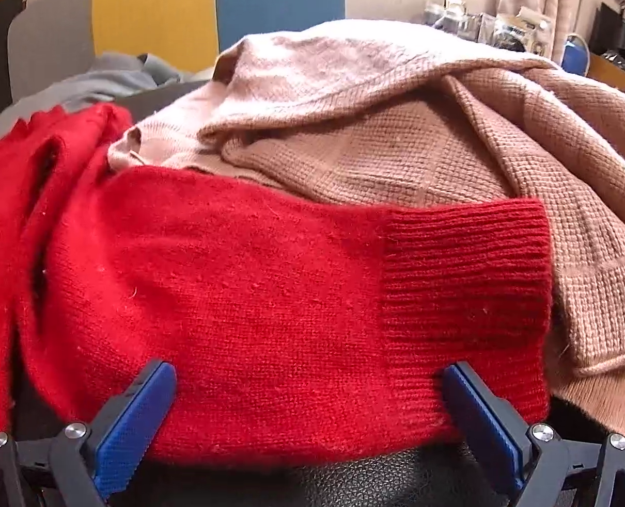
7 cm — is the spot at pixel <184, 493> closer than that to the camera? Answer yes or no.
no

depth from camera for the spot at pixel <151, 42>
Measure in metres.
It's 0.637 m away.

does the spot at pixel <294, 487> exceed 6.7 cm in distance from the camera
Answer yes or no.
yes

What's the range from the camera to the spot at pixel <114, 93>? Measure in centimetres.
I'd estimate 55.9 cm.

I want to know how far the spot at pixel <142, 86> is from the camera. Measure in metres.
Depth: 0.603 m.

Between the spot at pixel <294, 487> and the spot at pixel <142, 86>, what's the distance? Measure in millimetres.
About 804 mm.

